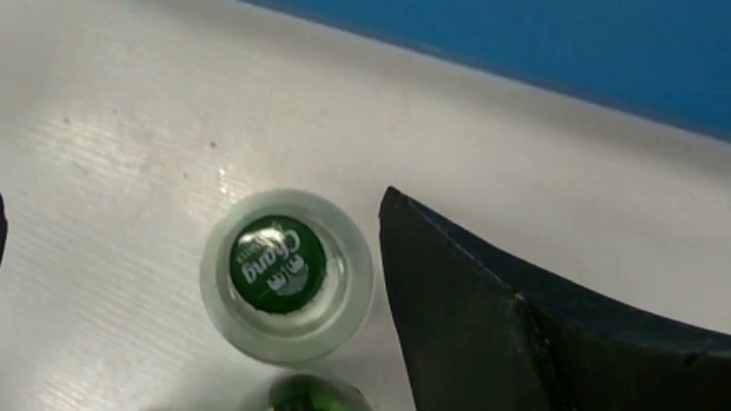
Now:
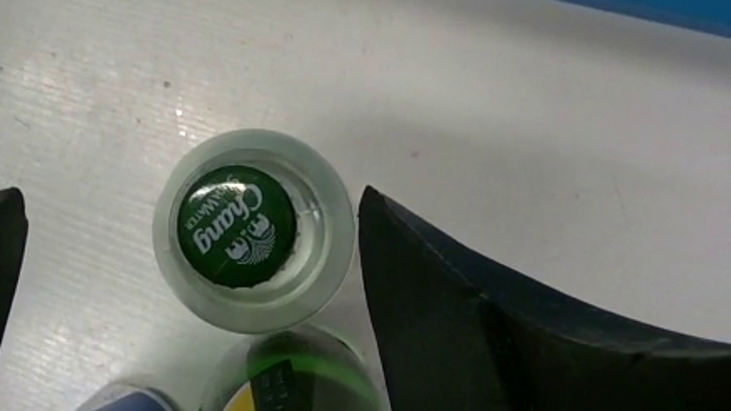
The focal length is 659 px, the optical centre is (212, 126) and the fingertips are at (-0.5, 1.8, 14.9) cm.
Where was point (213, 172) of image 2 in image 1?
[260, 219]
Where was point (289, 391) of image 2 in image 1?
out of view
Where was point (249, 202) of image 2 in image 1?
[289, 245]
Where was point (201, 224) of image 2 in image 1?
[249, 259]
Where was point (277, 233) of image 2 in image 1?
[310, 271]
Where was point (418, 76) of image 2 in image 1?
[440, 154]
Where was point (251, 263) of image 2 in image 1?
[287, 294]
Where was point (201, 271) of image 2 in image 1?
[246, 298]
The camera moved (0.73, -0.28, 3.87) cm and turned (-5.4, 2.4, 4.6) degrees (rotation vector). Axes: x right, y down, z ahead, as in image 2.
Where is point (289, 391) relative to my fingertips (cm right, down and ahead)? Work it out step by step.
Match in image 1: out of view, so can't triangulate
Estimated depth: about 19.0 cm
Right of the camera = (x - centre x) * depth / focal length = (289 - 212) * 19.0 / 659 = 2.2 cm
Down from the camera = (y - centre y) * depth / focal length = (391 - 126) * 19.0 / 659 = 7.6 cm
From the fingertips = (right, down, depth) - fingertips = (2.2, 7.6, 19.0) - (-0.5, 1.8, 14.9) = (2.7, 5.8, 4.1) cm
Would the fingertips close on that exact spot? no
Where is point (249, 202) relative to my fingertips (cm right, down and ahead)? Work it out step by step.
Match in image 1: (289, 245)
Lens distortion: small
Corrected for the turn = (289, 245) rotated by (5.4, -2.4, -4.6) degrees = (267, 176)
Disparity in y = 176 - 202 = -26 px
Pixels from centre = 176 - 126 = 50 px
Depth = (focal length * move down - pixels from centre * move ahead) / disparity = (659 * (-0.28) - 50 * 3.87) / (-26) = (-184.52 - 193.5) / (-26) = -378.02 / (-26) = 14.5 cm
Right of the camera = (x - centre x) * depth / focal length = (249 - 212) * 14.5 / 659 = 0.8 cm
Down from the camera = (y - centre y) * depth / focal length = (202 - 126) * 14.5 / 659 = 1.7 cm
From the fingertips = (right, down, depth) - fingertips = (0.8, 1.7, 14.5) - (-0.5, 1.8, 14.9) = (1.3, -0.1, -0.4) cm
Would the fingertips close on that exact spot? yes
